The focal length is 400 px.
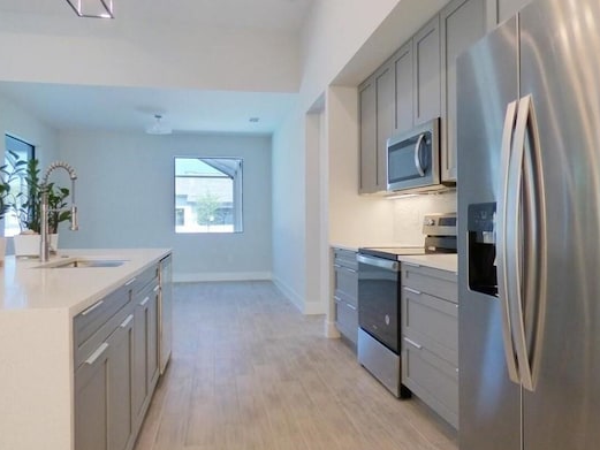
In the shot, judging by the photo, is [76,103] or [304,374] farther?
[76,103]

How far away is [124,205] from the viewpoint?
24.1 ft

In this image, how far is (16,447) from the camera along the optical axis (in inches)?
39.7

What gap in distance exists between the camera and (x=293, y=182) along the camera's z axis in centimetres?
570

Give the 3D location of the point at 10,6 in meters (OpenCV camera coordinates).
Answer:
(-3.19, -2.42, 4.35)

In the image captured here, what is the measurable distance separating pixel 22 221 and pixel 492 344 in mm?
2817

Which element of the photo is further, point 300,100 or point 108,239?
point 108,239

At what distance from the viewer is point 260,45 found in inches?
202

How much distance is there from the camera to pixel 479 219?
1471 mm

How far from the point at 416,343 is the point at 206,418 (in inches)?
51.3

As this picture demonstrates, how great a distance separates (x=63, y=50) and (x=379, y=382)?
4.89m

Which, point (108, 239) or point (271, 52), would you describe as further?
point (108, 239)

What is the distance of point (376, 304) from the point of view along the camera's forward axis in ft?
9.54

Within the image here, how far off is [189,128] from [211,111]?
1.28m

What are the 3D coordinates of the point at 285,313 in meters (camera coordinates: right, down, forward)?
(-0.19, 1.09, 4.99)

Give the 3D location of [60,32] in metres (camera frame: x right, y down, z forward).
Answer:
(-2.79, -2.24, 4.62)

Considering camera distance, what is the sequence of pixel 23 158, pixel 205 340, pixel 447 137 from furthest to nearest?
1. pixel 23 158
2. pixel 205 340
3. pixel 447 137

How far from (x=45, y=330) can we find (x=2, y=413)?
9.0 inches

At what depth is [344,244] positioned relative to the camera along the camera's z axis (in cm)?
375

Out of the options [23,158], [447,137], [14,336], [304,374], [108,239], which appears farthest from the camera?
[108,239]

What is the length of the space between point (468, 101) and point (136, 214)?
6895mm

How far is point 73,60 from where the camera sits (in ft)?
15.2

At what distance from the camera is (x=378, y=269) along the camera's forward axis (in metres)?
2.84
